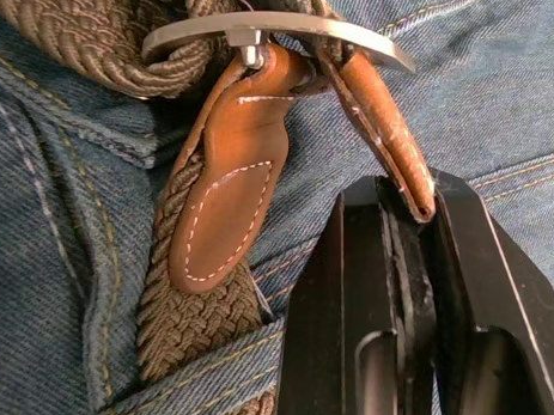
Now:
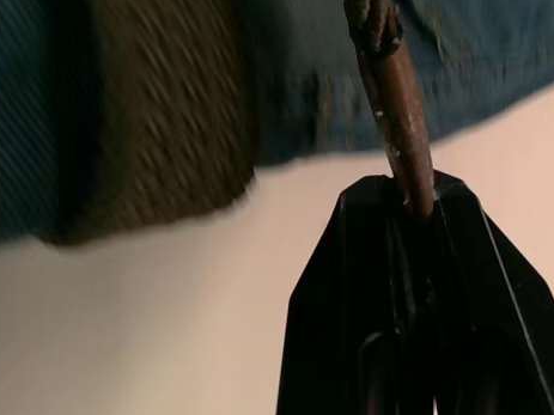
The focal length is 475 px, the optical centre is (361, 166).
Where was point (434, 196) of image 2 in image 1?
on the gripper
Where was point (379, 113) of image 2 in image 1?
on the gripper
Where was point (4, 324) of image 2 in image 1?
out of view
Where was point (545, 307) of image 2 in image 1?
on the gripper
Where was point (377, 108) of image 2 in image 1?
on the gripper
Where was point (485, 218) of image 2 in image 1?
on the gripper
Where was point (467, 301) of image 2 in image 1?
on the gripper
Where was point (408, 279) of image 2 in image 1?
on the gripper
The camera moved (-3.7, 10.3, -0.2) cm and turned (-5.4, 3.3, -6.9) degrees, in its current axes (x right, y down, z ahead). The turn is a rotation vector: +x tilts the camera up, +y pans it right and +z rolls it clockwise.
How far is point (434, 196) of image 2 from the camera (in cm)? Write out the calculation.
In image 1: it moves with the camera, so can't triangulate
Depth ≈ 7.4 cm
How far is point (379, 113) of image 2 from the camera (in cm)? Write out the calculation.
In image 1: it moves with the camera, so can't triangulate
Depth ≈ 6.6 cm
